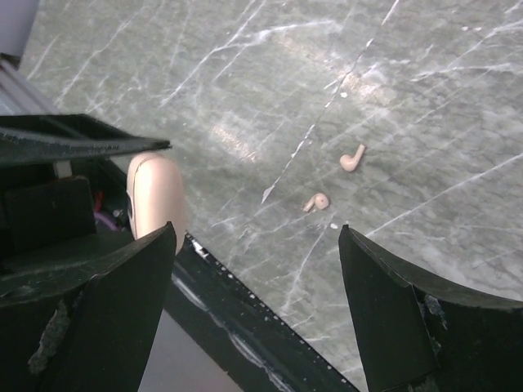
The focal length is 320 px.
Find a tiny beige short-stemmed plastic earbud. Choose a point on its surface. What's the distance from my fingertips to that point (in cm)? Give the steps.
Where the fingertips would meet: at (255, 234), depth ≈ 14.9 cm
Tiny beige short-stemmed plastic earbud: at (349, 162), depth ≈ 33.4 cm
Forward = object depth − fingertip depth = 33.4 − 14.9 = 18.5 cm
Right of the fingertips ≈ 9.0 cm
Down from the fingertips ≈ -5.1 cm
Distance = √(forward² + right² + down²) = √(18.5² + 9.0² + (-5.1)²) = 21.2 cm
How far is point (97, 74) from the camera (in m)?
0.482
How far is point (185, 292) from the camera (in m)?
0.443
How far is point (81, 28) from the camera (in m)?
0.488
